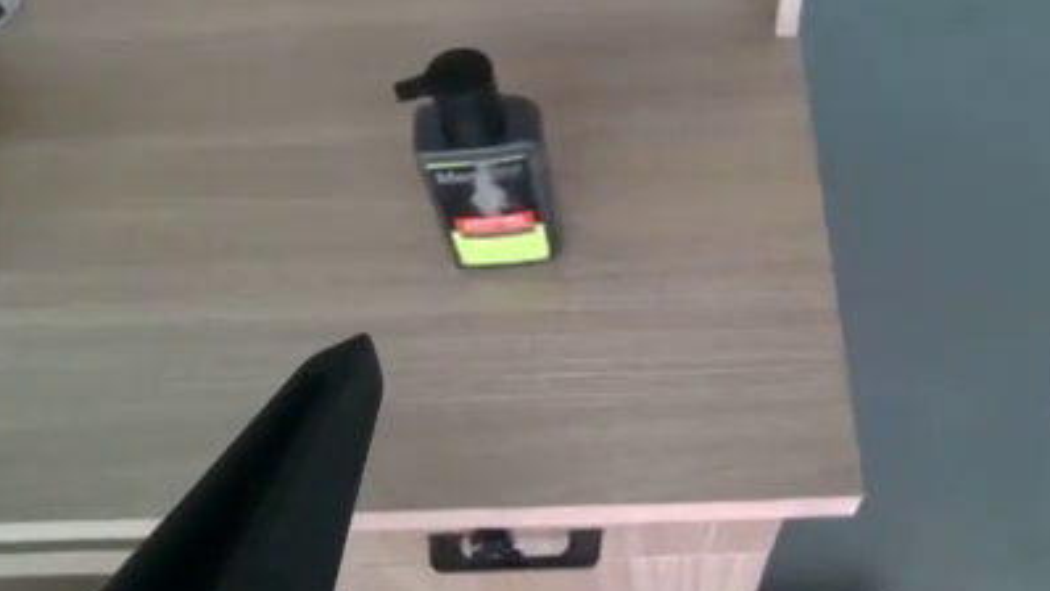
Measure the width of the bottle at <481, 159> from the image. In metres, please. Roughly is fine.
~0.06 m
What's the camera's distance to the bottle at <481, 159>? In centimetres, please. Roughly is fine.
~41 cm
